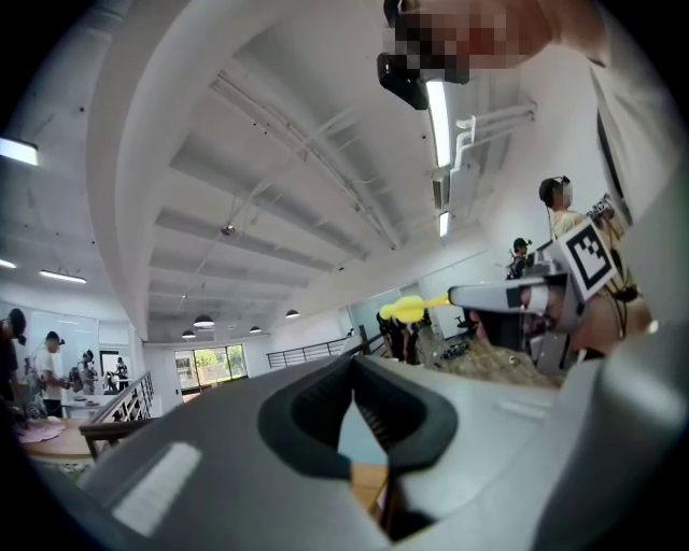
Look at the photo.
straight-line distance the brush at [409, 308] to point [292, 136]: 2.2 metres
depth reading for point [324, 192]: 2.8 metres
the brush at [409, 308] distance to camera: 0.2 metres
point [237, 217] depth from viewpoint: 2.7 metres
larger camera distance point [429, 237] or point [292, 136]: point [429, 237]
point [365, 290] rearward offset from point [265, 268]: 1.0 metres
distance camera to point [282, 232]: 3.7 metres
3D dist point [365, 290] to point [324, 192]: 4.0 metres
